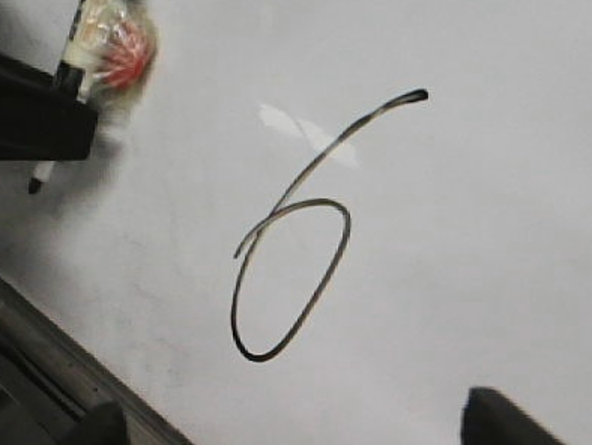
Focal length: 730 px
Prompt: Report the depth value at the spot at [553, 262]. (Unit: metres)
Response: About 0.212 metres from the camera.

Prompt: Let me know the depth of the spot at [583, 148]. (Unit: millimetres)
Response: I'd say 209 millimetres.

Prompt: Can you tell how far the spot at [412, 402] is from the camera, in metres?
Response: 0.235 metres or so.

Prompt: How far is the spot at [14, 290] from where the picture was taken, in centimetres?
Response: Depth: 36.0 centimetres.

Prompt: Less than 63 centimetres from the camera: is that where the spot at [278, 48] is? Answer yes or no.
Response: yes

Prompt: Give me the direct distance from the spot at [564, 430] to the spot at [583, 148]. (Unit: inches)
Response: Around 3.2 inches, point to point.

